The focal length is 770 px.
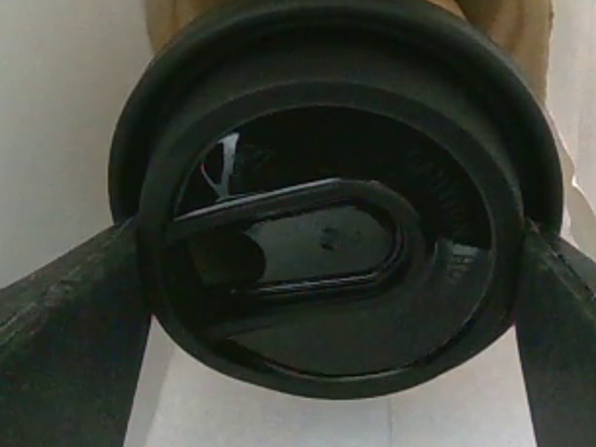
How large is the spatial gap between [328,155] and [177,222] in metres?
0.029

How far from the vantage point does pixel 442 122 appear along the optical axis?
5.00 inches

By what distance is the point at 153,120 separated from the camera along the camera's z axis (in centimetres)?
14.7

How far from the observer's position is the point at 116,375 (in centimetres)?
13.0

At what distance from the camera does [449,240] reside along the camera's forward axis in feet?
0.461

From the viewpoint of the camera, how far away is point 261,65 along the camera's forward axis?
0.437 feet

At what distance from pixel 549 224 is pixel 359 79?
0.046 meters

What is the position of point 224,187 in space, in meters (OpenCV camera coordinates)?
(-0.013, -0.007, 0.141)

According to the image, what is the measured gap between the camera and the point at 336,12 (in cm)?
13.4

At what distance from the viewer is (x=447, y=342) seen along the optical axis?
151 mm

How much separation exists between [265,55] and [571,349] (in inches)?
2.77

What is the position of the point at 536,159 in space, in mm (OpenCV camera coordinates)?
(44, -12, 140)

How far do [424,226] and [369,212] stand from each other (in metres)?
0.010

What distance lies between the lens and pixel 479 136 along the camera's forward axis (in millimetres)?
130

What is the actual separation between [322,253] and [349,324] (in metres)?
0.015

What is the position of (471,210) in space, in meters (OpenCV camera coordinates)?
(0.031, -0.002, 0.137)

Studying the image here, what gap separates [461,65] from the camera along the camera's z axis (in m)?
0.136

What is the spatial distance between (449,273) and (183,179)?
0.169 feet
